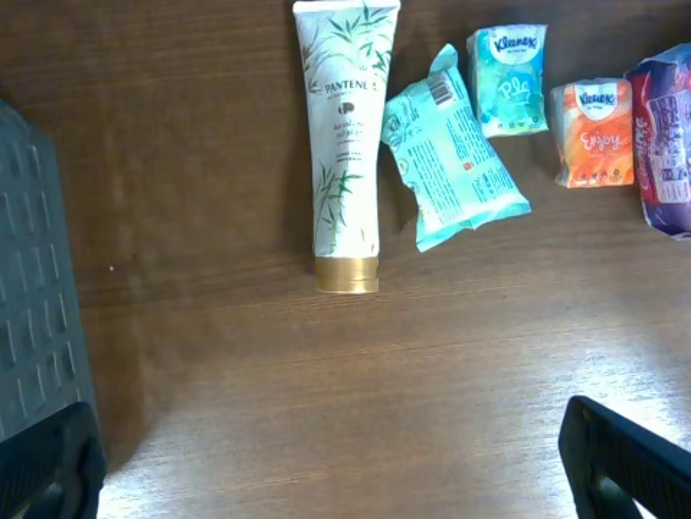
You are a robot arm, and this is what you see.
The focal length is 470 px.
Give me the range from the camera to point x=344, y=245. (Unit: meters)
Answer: Roughly 0.32 m from the viewpoint.
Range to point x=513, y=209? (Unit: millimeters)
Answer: About 335 mm from the camera.
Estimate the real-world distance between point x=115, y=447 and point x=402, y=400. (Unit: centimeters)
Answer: 25 cm or so.
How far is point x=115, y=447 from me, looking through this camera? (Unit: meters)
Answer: 0.40 m, roughly.
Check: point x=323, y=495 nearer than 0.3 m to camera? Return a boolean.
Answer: False
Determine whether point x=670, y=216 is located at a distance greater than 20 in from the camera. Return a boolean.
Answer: False
